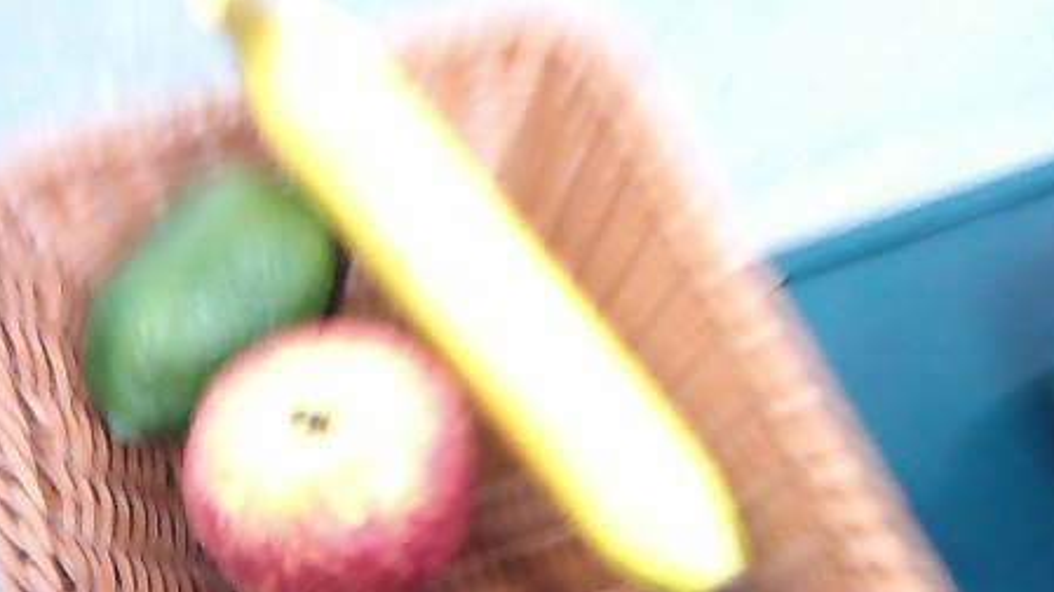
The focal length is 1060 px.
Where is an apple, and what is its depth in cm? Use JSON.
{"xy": [334, 440], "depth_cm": 24.6}
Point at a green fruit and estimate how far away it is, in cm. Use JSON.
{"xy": [240, 259], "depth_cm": 28.9}
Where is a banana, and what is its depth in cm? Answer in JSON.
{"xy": [343, 118], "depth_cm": 28.2}
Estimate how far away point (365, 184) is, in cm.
28.6
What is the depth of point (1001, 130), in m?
0.395
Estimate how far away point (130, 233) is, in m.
0.314
